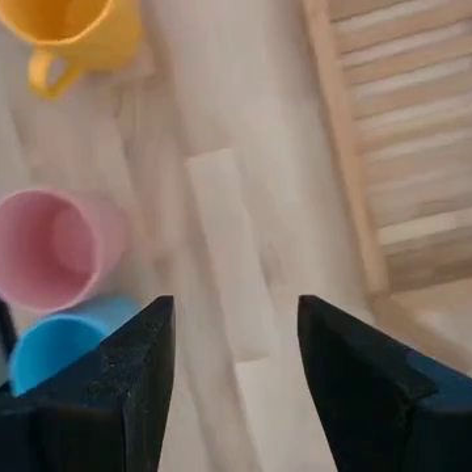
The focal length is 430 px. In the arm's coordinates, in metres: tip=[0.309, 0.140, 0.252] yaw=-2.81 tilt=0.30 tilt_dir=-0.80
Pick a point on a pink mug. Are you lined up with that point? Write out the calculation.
Pink mug: at (47, 249)
Where the gripper would land: (253, 236)
Offset right in the image: about -0.179 m
Offset up in the image: about -0.012 m
Image right, in the arm's axes = (cos(yaw), sin(yaw)) = (cos(-2.81), sin(-2.81)) = (-0.946, -0.326)
Image up, in the arm's axes = (-sin(yaw), cos(yaw)) = (0.326, -0.946)
Move = offset right * image right + offset up * image up = -0.179 * (-0.946, -0.326) + (-0.012) * (0.326, -0.946) = (0.165, 0.070) m
New position = tip + move = (0.309, 0.140) + (0.165, 0.070) = (0.474, 0.210) m
Length of the move = sqrt(0.165^2 + 0.070^2) = 0.179 m
Lined up (within 0.02 m)? 0.179 >= 0.02, so no
